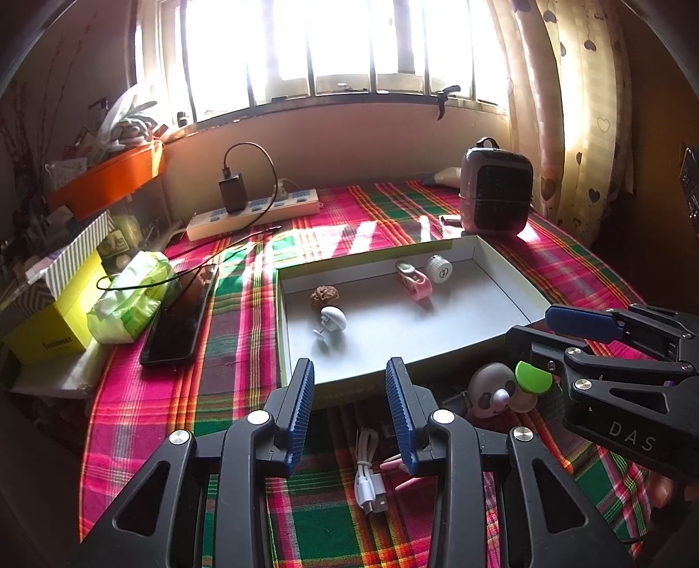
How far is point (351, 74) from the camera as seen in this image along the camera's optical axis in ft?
1.548

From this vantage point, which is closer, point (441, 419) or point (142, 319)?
point (441, 419)

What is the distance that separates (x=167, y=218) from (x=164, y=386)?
1.584 ft

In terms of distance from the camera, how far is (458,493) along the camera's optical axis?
0.153 ft

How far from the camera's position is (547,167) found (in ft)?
1.324

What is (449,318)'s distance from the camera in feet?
0.814

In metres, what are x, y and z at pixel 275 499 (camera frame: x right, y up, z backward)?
(-0.049, -0.133, -0.136)

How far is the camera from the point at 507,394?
0.514ft

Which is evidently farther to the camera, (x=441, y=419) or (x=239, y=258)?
(x=239, y=258)

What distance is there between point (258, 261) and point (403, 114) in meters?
0.486

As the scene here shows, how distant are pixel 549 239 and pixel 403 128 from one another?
0.412 metres

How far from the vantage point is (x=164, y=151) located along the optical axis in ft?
1.469

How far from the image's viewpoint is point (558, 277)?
285 mm

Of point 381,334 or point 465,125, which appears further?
point 465,125

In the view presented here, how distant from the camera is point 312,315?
0.866 feet

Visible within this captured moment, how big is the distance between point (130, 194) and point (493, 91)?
2.966 ft

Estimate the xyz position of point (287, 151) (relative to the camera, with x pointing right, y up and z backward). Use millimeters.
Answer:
(-139, 328, -532)

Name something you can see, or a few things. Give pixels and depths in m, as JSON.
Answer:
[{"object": "shallow white cardboard tray", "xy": [503, 289], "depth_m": 0.270}, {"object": "plaid-clothed table", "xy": [245, 332], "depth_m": 0.255}, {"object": "white panda-face toy", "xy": [494, 391], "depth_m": 0.163}, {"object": "green round disc", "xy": [533, 378], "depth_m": 0.156}]
